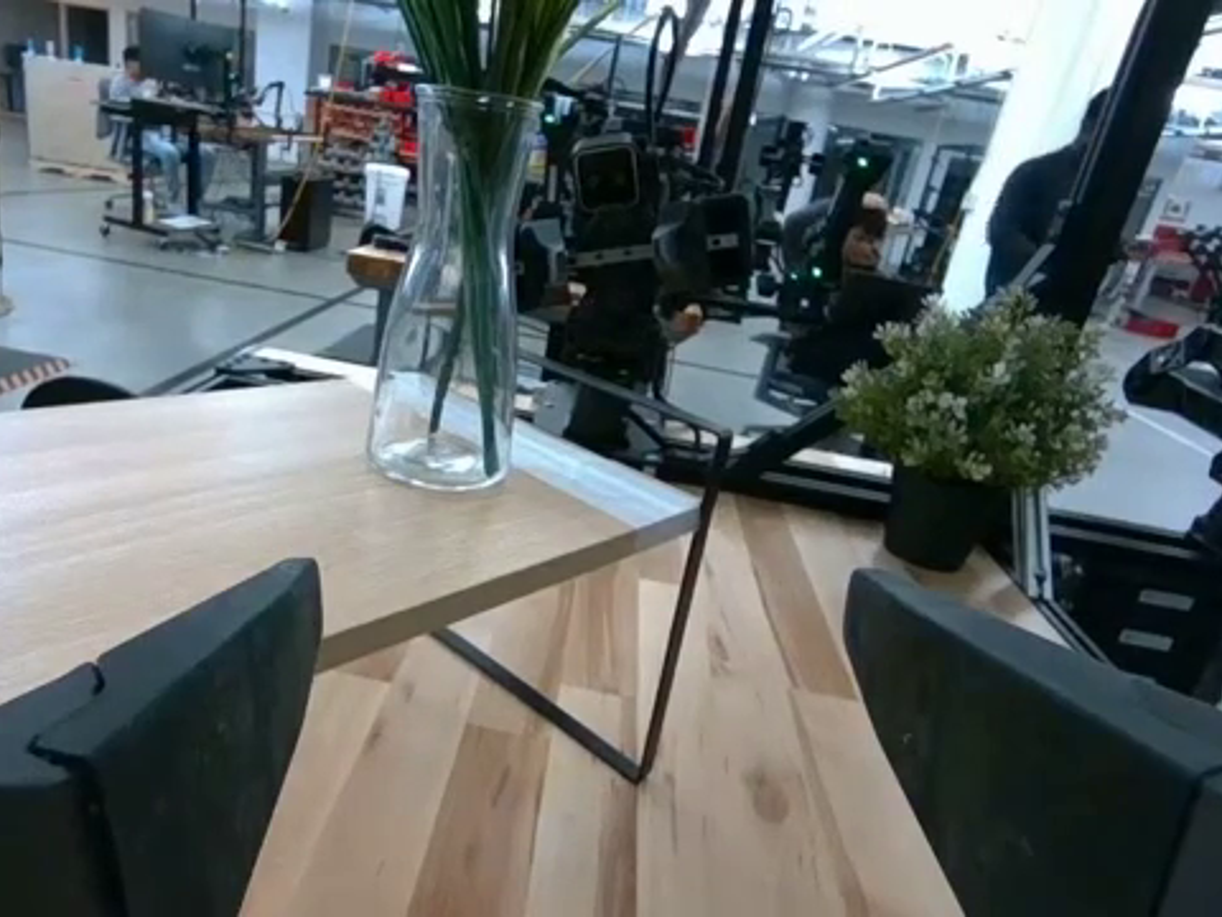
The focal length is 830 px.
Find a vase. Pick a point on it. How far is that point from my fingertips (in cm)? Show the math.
Where the fingertips would meet: at (598, 608), depth ≈ 11.0 cm
Vase: at (446, 373), depth ≈ 30.6 cm
Ahead = object depth - fingertip depth = 30.6 - 11.0 = 19.6 cm
Right of the fingertips ≈ -3.8 cm
Down from the fingertips ≈ -5.3 cm
Distance = √(ahead² + right² + down²) = √(19.6² + (-3.8)² + (-5.3)²) = 20.7 cm
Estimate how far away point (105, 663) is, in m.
0.07
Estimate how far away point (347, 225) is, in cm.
603.7
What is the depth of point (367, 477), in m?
0.32
